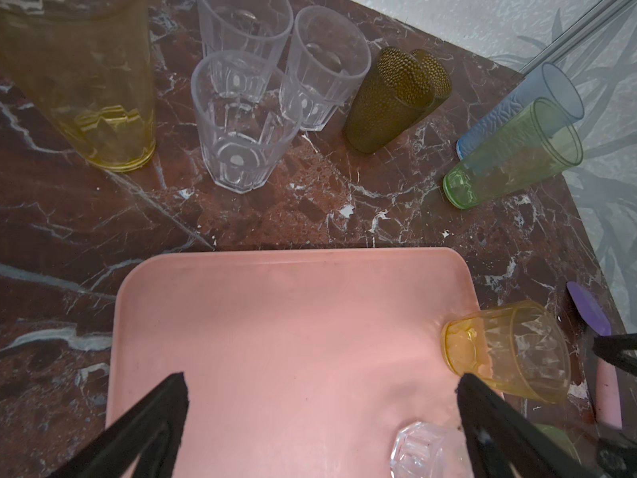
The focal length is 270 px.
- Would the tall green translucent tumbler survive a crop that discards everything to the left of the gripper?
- yes
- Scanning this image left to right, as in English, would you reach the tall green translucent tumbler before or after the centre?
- after
